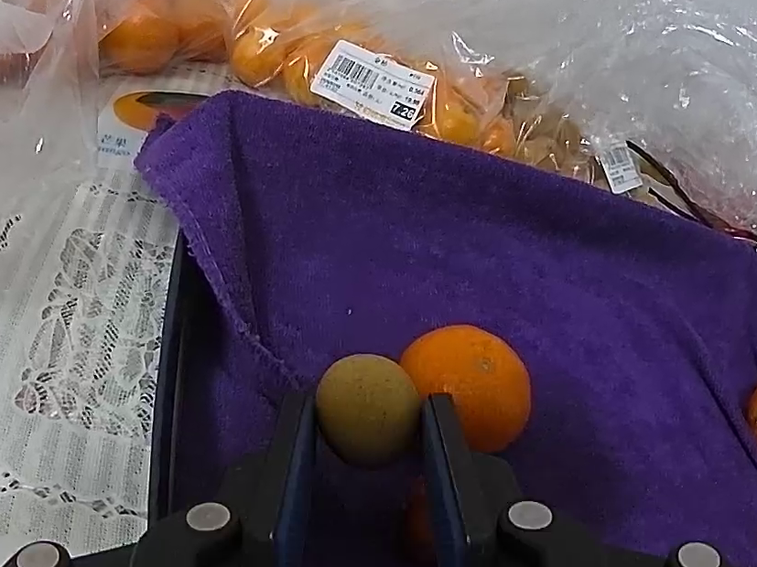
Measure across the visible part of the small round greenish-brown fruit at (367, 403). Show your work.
True size: about 2.3 cm
Edge pixels: (355, 355), (382, 463)
Apparent size = sqrt((382 - 355)^2 + (463 - 355)^2) = 111 px
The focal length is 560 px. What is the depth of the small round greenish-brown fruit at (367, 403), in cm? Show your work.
Depth = focal length * true size / apparent size = 560 * 2.3 / 111 = 11.6 cm
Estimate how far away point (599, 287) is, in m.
0.26
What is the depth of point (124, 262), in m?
0.18
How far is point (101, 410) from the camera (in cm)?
13.7
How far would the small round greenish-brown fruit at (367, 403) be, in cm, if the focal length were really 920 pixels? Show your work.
Depth = focal length * true size / apparent size = 920 * 2.3 / 111 = 19.1 cm
